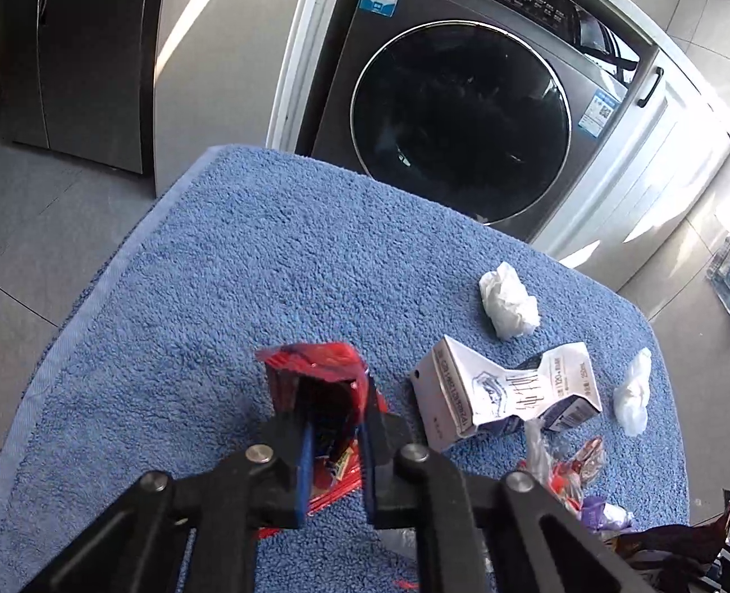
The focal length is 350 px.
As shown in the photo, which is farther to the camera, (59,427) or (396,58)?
(396,58)

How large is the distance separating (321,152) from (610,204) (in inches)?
30.11

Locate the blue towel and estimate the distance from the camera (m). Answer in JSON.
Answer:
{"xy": [241, 278], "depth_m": 0.202}

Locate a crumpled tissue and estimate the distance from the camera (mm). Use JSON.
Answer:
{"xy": [507, 301], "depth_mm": 229}

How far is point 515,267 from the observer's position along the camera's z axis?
309 mm

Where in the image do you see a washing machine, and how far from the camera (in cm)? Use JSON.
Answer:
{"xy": [460, 104], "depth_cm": 60.3}

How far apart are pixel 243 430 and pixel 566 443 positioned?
0.22m

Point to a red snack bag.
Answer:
[319,385]

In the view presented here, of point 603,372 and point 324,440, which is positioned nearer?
point 324,440

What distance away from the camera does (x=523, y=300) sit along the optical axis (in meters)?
0.23

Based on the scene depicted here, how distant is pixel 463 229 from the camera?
0.31m

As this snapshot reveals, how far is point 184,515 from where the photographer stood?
59mm

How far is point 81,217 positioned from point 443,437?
3.598ft

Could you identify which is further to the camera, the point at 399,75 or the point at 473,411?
the point at 399,75

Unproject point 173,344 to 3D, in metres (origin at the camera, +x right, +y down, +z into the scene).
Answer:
(-0.100, 0.025, 0.159)

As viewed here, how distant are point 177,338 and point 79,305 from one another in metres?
0.07

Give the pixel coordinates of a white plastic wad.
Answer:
[634, 393]

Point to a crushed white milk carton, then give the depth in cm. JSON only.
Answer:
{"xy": [505, 391], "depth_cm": 17.0}

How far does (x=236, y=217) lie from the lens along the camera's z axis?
9.22 inches

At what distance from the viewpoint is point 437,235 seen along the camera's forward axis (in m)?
0.29

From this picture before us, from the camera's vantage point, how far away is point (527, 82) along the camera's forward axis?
0.53m

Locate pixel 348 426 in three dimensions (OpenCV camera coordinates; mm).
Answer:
(-5, 42, 105)

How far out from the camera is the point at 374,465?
78mm
